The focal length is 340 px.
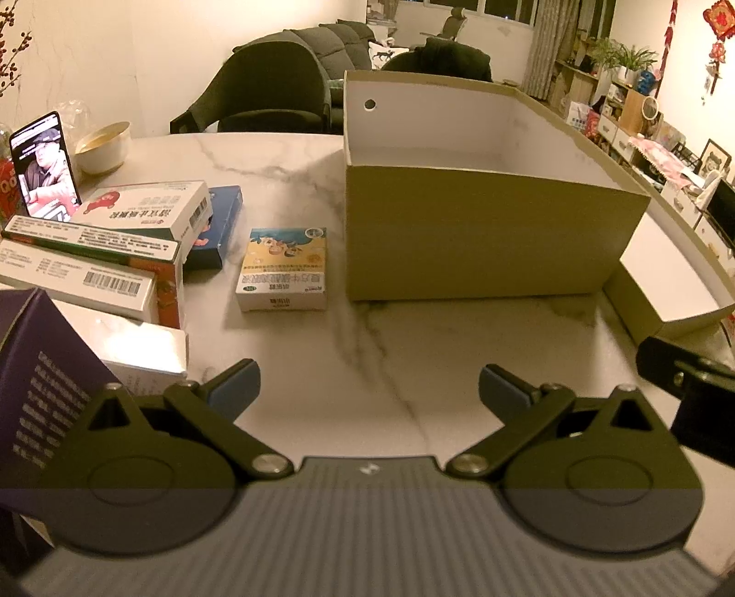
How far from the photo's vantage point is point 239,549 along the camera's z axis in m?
0.036

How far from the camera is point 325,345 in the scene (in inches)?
10.05

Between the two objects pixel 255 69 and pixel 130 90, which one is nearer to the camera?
pixel 130 90

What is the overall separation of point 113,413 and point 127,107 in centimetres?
103.8

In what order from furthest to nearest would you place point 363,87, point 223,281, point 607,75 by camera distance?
point 607,75, point 363,87, point 223,281

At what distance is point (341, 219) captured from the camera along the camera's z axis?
1.204 feet

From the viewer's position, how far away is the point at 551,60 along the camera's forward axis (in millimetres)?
3338

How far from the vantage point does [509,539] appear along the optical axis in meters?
0.038

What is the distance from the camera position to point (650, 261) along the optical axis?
34.9cm

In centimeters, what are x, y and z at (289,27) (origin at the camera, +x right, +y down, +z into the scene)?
(-46.6, -148.8, 152.5)

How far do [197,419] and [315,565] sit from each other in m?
0.052

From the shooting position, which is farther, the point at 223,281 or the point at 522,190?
the point at 223,281

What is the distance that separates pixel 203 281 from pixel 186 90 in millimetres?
1057

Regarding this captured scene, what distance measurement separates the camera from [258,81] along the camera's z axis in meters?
1.013

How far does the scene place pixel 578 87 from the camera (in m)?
2.994

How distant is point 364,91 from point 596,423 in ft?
1.551

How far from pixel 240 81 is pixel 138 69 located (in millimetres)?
413

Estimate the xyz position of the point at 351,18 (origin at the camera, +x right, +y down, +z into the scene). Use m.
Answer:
(-0.179, -2.481, 2.477)

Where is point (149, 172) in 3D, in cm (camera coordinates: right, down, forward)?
(-37.6, -19.1, 47.1)

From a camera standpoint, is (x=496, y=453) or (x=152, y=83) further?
(x=152, y=83)

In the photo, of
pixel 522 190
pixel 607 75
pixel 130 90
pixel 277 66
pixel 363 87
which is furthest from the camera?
pixel 607 75

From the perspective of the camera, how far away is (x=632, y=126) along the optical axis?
2.029m

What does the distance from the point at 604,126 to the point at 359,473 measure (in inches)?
142.56
